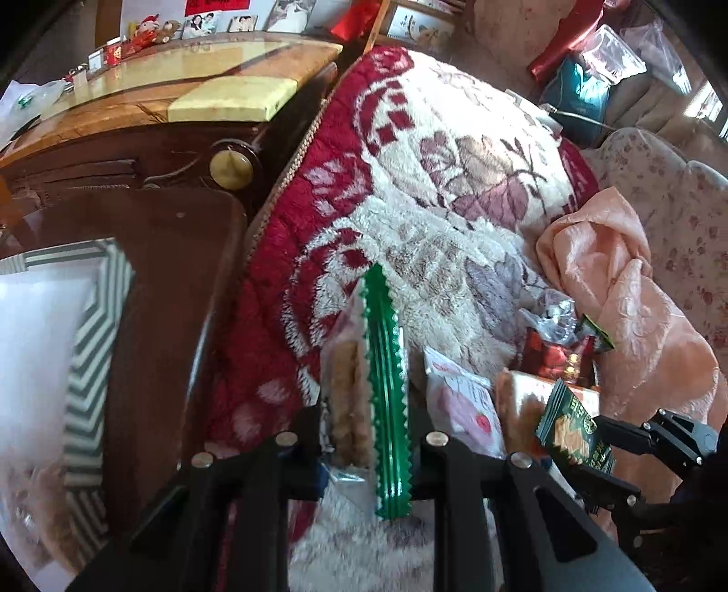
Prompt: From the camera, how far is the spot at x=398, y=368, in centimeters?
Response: 7.1cm.

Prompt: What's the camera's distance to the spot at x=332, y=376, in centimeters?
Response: 8.2cm.

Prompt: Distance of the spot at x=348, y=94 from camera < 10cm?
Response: No.

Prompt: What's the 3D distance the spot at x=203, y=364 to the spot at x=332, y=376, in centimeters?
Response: 10.4cm.

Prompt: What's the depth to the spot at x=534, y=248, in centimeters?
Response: 33.9cm.

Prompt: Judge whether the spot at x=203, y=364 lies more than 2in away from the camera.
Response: Yes.

